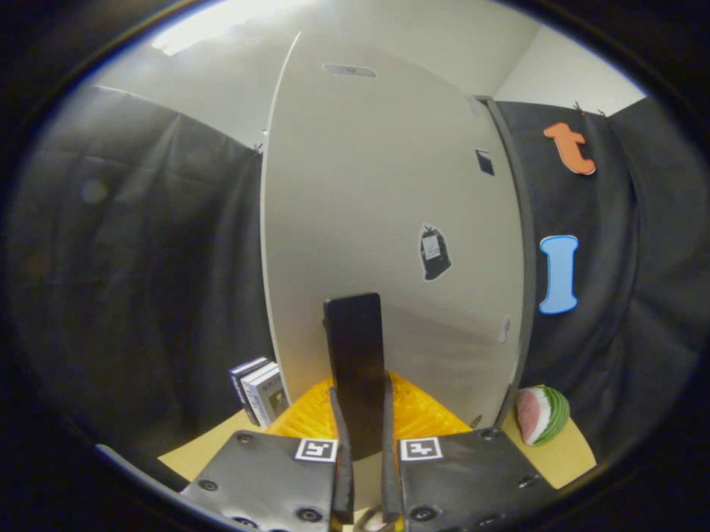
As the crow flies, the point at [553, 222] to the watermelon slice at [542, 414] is 68.1 cm.
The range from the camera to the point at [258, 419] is 58.4 cm.
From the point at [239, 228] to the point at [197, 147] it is 46.9 cm.
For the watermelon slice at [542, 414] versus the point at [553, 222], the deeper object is the point at [553, 222].
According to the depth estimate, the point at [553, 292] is 60.7 cm from the camera.
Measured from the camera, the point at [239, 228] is 96.0 cm away.
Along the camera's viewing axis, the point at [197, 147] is 72.9 cm out.
